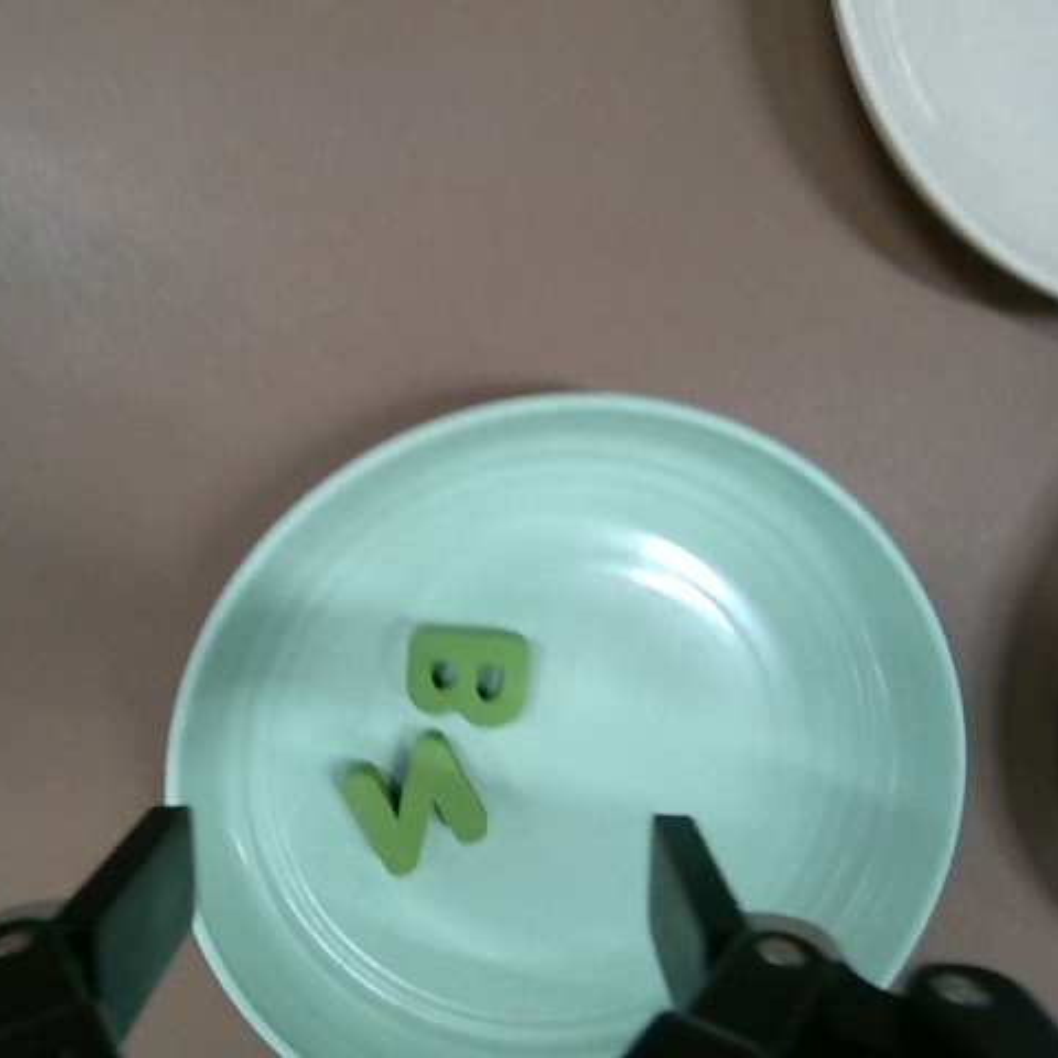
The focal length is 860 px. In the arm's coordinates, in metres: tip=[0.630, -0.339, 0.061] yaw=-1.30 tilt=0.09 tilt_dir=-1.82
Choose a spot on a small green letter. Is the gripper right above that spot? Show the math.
Small green letter: pixel (461, 671)
Where the gripper would land: (420, 754)
Offset right in the image ~ 0.011 m
Offset up in the image ~ 0.022 m
Image right, in the arm's axes = (cos(yaw), sin(yaw)) = (cos(-1.30), sin(-1.30)) = (0.267, -0.964)
Image up, in the arm's axes = (-sin(yaw), cos(yaw)) = (0.964, 0.267)
Move = offset right * image right + offset up * image up = 0.011 * (0.267, -0.964) + 0.022 * (0.964, 0.267) = (0.024, -0.005) m
New position = tip + move = (0.630, -0.339) + (0.024, -0.005) = (0.654, -0.344) m
Length of the move = sqrt(0.024**2 + (-0.005)**2) = 0.025 m
Lined up (within 0.02 m)? 0.025 >= 0.02, so no
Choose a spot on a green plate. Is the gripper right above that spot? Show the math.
Green plate: pixel (741, 662)
Where the gripper would land: (420, 754)
Offset right in the image ~ 0.086 m
Offset up in the image ~ 0.019 m
Image right, in the arm's axes = (cos(yaw), sin(yaw)) = (cos(-1.30), sin(-1.30)) = (0.267, -0.964)
Image up, in the arm's axes = (-sin(yaw), cos(yaw)) = (0.964, 0.267)
Move = offset right * image right + offset up * image up = 0.086 * (0.267, -0.964) + 0.019 * (0.964, 0.267) = (0.041, -0.078) m
New position = tip + move = (0.630, -0.339) + (0.041, -0.078) = (0.671, -0.417) m
Length of the move = sqrt(0.041**2 + (-0.078)**2) = 0.088 m
Lined up (within 0.02 m)? 0.088 >= 0.02, so no
